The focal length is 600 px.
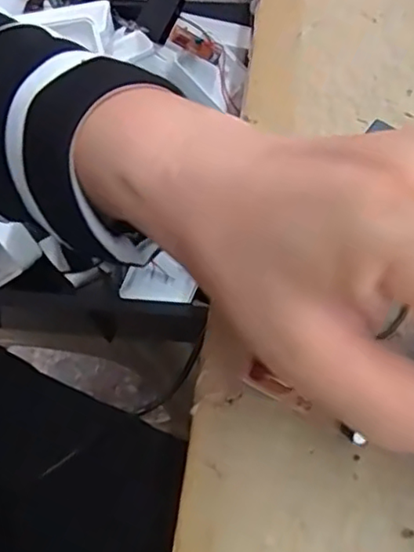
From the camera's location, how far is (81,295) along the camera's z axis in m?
0.48

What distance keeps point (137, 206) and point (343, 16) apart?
0.17m

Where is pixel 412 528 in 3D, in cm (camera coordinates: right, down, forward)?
(6.2, 7.5, 18.4)

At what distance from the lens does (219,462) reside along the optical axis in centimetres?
19.8

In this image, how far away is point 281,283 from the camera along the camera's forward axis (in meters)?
0.14

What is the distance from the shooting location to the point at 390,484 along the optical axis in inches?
7.50

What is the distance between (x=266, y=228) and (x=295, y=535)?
99 millimetres

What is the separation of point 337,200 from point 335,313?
26mm

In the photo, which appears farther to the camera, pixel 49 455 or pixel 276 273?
pixel 49 455

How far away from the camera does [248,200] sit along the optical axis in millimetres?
147

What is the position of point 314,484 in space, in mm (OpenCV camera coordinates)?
(34, 64, 192)

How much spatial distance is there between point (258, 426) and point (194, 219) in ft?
0.26

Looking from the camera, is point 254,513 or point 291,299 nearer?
point 291,299

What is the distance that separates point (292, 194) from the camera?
0.14 meters

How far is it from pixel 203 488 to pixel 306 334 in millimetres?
78

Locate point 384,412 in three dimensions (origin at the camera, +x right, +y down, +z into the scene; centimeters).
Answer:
(4.2, 3.2, 14.4)

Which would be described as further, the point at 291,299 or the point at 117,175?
the point at 117,175

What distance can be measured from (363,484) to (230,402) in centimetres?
4.9

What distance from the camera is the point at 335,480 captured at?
192mm

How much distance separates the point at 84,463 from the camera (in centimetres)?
39.3

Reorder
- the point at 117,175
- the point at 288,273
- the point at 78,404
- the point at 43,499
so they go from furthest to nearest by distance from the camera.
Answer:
the point at 78,404, the point at 43,499, the point at 117,175, the point at 288,273

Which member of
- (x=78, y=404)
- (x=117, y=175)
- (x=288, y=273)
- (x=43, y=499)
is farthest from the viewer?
(x=78, y=404)

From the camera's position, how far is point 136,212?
186 mm
